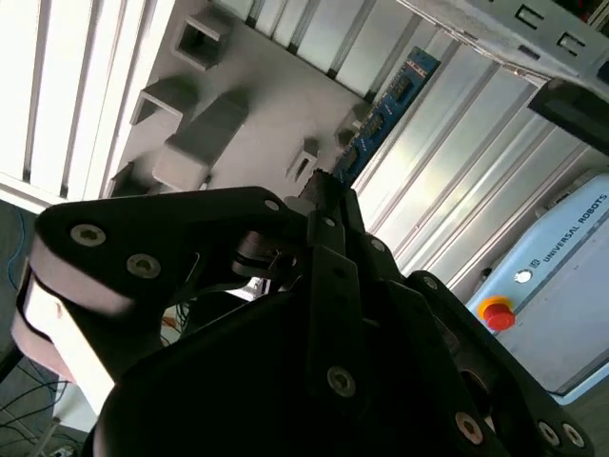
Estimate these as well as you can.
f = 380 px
Q1. Find the ram and give the pixel. It may not be in the frame, in which case answer 'none'.
A1. (385, 114)

Q2. Would you say the pale blue pendant is behind the surface at (339, 33), depth-wise, from the camera's view? It may not be in the frame, in which case answer 'none'.
A2. yes

Q3. Determine the distance from the surface at (581, 261) to the grey block at (205, 140). It may not be in the frame, in which case answer 'none'.
A3. 38.3 cm

